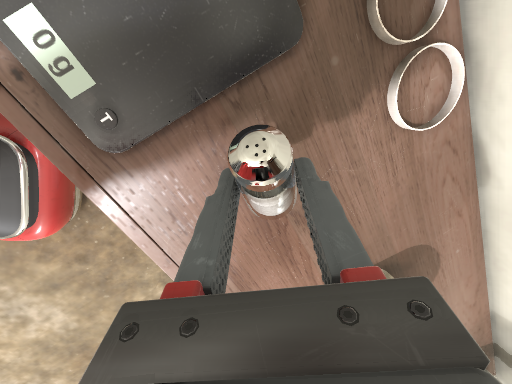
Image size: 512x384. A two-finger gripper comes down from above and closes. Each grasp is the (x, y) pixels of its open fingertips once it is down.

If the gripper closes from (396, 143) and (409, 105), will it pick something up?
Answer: Yes

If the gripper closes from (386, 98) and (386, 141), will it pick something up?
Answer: No

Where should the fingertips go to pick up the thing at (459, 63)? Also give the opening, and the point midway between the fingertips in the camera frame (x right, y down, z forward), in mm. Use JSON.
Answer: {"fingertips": [[429, 59], [435, 33]], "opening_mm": 25, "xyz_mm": [198, -164, 266]}

